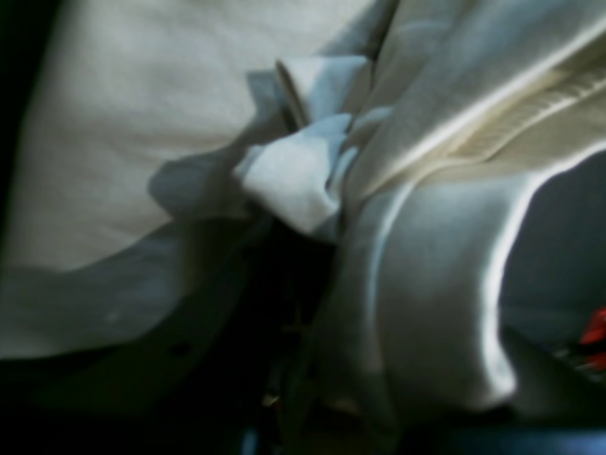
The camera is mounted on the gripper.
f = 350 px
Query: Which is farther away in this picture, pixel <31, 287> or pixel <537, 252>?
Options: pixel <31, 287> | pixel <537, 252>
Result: pixel <537, 252>
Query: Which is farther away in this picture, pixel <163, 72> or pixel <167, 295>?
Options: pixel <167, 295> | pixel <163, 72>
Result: pixel <167, 295>
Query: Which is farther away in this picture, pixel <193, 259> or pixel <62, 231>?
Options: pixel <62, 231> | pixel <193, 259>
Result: pixel <193, 259>
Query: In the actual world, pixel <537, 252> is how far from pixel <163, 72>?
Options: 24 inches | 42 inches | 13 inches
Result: 13 inches
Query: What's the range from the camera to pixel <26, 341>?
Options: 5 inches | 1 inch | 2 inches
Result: 5 inches
